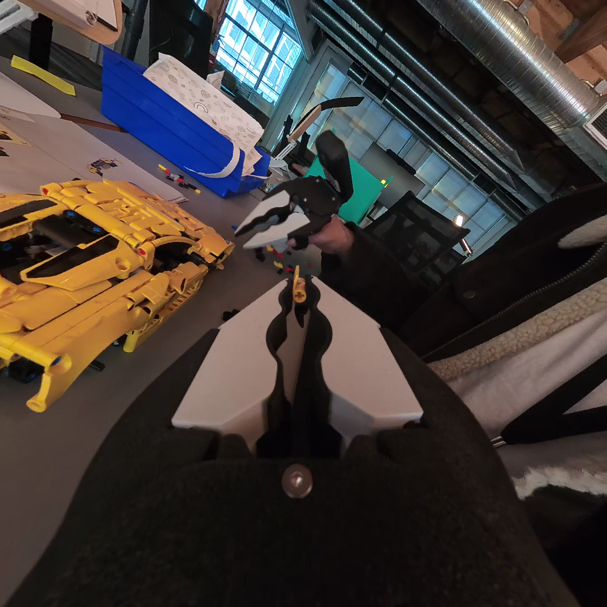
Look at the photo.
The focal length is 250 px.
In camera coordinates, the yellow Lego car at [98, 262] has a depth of 15cm.
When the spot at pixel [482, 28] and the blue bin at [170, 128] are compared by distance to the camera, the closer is the blue bin at [170, 128].
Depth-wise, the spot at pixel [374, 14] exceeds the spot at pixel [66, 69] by 158cm.
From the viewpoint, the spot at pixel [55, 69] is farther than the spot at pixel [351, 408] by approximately 220cm.
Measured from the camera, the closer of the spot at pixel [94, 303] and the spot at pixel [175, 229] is the spot at pixel [94, 303].
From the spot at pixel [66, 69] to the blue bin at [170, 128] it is 345cm.
